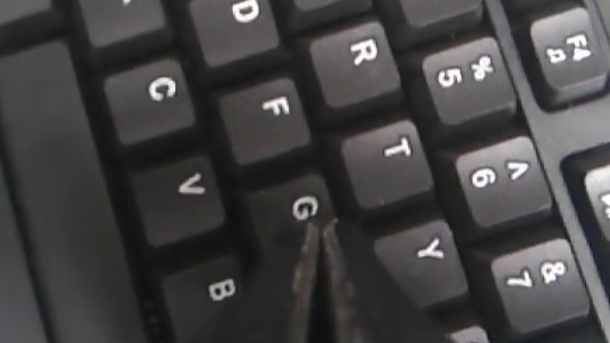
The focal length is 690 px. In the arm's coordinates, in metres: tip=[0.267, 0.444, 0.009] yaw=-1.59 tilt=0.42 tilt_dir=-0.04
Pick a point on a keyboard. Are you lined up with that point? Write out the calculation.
Keyboard: pixel (183, 32)
Going straight down, the gripper lands at: (320, 305)
Offset right in the picture ≈ -0.027 m
Offset up in the picture ≈ 0.049 m
Picture right, in the arm's axes = (cos(yaw), sin(yaw)) = (cos(-1.59), sin(-1.59)) = (-0.019, -1.000)
Picture up, in the arm's axes = (-sin(yaw), cos(yaw)) = (1.000, -0.019)
Move = offset right · picture right + offset up · picture up = -0.027 · (-0.019, -1.000) + 0.049 · (1.000, -0.019) = (0.050, 0.026) m
Goal = tip + move = (0.267, 0.444) + (0.050, 0.026) = (0.317, 0.470) m
Distance to move = √(0.050² + 0.026²) = 0.056 m
Lined up (within 0.02 m)? 0.056 ≥ 0.02, so no
